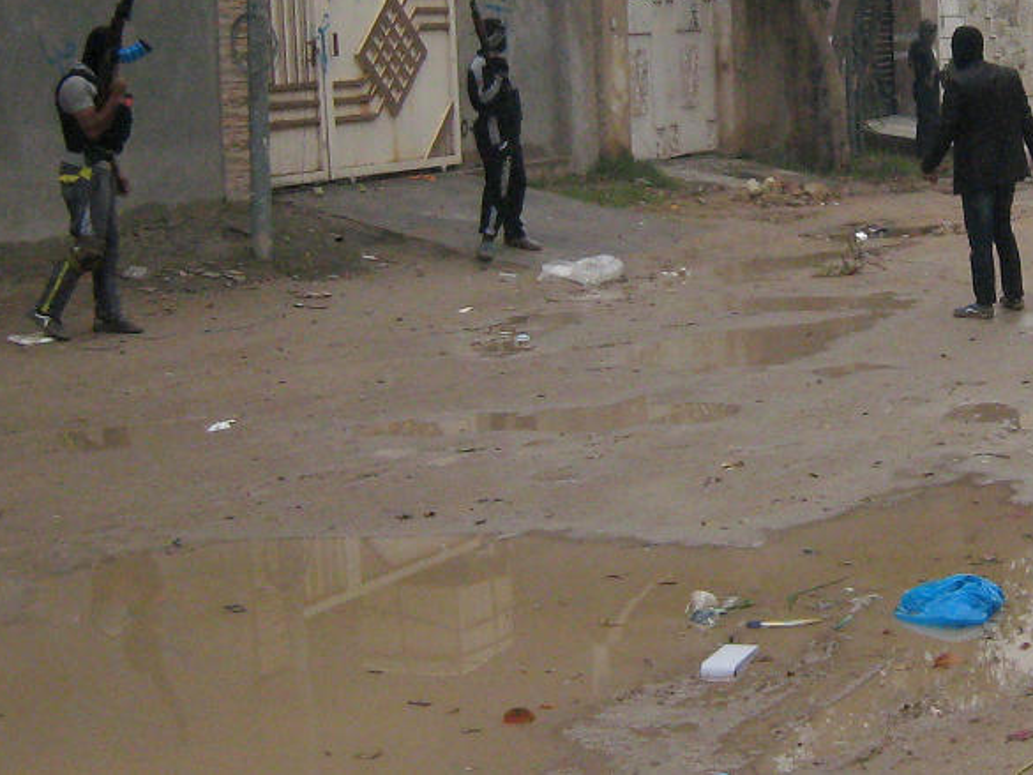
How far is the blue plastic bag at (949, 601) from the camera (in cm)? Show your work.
Edges: (895, 607), (1005, 598)
Physical size ≈ 32.8 cm
Size in the image = sqrt((1005 - 895)^2 + (607 - 598)^2) = 110 px
Focal length ≈ 1640 px
Depth = focal length * physical size / size in the image = 1640 * 32.8 / 110 = 489.0 cm
